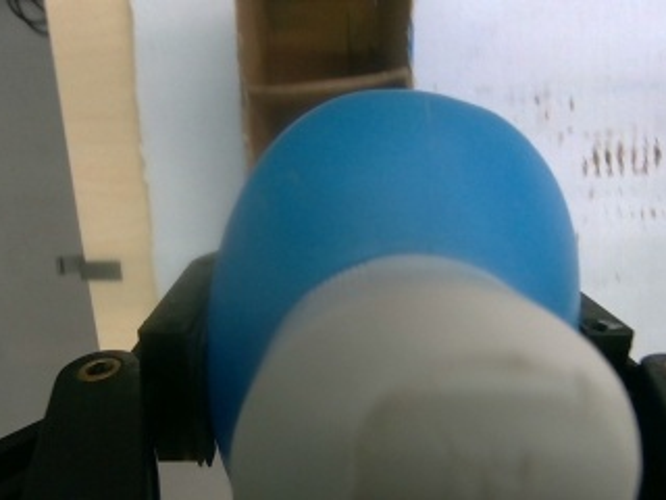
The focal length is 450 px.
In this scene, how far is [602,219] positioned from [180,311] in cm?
45.5

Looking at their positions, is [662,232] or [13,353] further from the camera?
[13,353]

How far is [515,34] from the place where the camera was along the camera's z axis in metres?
0.409

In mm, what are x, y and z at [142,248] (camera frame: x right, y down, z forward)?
(-200, -1, 465)

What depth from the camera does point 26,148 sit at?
1.064 meters

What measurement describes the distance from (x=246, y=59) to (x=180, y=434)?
0.239 metres

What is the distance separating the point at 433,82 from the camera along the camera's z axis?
41.6 cm

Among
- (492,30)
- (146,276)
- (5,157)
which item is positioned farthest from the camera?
(5,157)

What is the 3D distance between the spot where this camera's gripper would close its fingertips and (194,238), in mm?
371

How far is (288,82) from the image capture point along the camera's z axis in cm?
41.3

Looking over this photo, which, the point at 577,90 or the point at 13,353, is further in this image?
the point at 13,353

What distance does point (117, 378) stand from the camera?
78mm

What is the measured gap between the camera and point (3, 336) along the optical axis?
1158mm

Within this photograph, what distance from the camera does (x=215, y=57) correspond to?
42.0 cm

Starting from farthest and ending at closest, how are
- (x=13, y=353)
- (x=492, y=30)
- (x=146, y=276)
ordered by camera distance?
(x=13, y=353) → (x=146, y=276) → (x=492, y=30)

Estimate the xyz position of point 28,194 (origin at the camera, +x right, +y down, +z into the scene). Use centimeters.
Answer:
(-75.5, -13.7, 108.4)

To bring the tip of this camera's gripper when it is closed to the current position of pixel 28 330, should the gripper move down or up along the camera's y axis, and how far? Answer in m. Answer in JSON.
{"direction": "down", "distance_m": 0.204}

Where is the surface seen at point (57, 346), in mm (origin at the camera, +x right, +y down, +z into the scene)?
(-731, 256, 1163)

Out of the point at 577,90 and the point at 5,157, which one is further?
the point at 5,157

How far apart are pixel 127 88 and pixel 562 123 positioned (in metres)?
0.414

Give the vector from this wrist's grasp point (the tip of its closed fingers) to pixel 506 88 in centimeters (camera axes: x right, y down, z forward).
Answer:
(15.3, -15.5, 30.4)

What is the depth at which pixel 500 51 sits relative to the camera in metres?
0.411

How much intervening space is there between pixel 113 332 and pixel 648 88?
22.90 inches

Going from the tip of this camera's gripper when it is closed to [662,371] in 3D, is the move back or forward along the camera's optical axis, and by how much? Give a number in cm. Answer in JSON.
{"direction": "back", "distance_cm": 3.3}

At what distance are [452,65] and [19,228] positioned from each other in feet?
3.724

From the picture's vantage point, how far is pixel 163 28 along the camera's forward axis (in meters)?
0.416

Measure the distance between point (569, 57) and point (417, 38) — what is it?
0.138m
